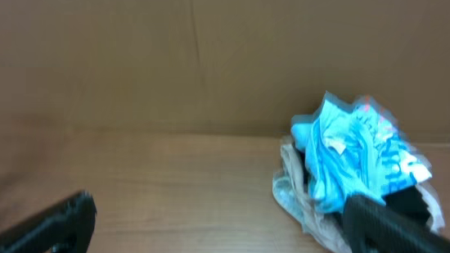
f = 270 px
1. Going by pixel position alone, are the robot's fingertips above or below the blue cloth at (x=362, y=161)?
In the picture, the robot's fingertips are below the blue cloth at (x=362, y=161).
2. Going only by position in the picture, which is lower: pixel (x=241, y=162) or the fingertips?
The fingertips are lower in the picture.
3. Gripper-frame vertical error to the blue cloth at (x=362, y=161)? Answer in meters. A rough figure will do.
You'd move 0.20 meters down.
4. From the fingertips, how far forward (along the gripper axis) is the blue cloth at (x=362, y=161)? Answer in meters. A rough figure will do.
0.31 meters in the pointing direction.
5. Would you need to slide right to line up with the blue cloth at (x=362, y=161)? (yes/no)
Yes.
